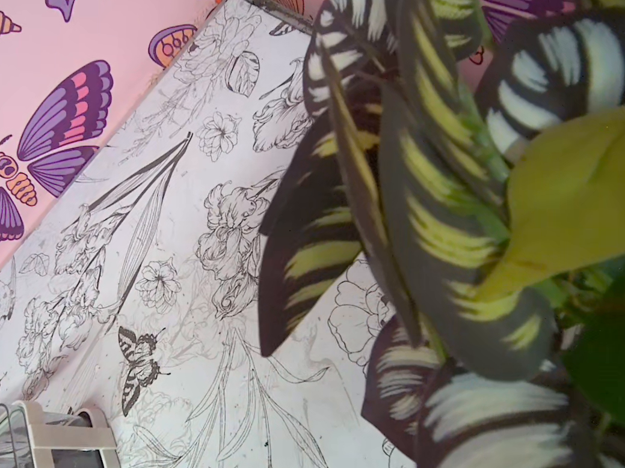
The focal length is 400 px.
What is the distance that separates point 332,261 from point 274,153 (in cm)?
32.9

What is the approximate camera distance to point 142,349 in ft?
1.292

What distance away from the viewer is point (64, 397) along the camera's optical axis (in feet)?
1.310

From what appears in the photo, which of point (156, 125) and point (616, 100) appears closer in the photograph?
point (616, 100)

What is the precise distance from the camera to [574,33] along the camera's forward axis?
12.6 cm

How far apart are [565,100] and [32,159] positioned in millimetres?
605

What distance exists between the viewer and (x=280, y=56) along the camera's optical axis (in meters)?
0.489

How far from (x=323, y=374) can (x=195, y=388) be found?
4.83 inches

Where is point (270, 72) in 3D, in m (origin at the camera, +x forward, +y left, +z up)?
(0.484, 0.053, 0.170)

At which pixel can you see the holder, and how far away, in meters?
(74, 439), 0.315 meters

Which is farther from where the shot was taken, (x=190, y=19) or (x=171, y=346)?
(x=190, y=19)

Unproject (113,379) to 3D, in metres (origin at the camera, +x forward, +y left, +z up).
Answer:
(0.390, 0.213, -0.146)

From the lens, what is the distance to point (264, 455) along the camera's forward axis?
322 mm

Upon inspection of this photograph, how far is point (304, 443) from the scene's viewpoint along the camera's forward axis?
12.54 inches

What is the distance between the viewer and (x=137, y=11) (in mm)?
523

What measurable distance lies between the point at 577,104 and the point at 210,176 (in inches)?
14.88

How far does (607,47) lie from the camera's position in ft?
0.400

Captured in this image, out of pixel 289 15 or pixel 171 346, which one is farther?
pixel 289 15
